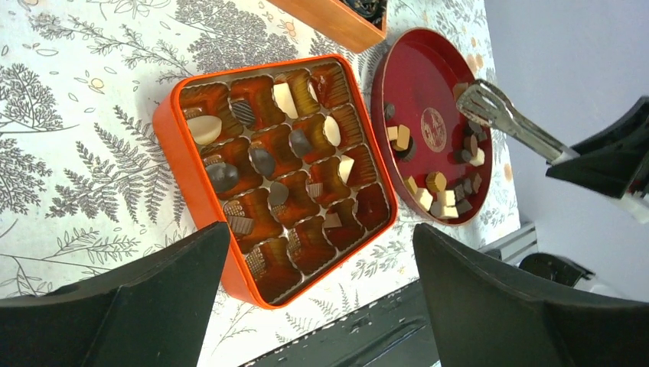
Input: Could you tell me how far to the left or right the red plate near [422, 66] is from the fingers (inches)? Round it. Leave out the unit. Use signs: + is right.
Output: 6
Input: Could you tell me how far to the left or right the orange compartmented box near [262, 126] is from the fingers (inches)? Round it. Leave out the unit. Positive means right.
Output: -2
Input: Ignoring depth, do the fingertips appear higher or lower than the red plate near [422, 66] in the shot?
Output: lower
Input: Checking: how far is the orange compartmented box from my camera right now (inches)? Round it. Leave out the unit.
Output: 12
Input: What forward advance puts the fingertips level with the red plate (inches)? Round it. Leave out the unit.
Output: 16
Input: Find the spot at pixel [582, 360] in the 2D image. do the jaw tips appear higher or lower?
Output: higher
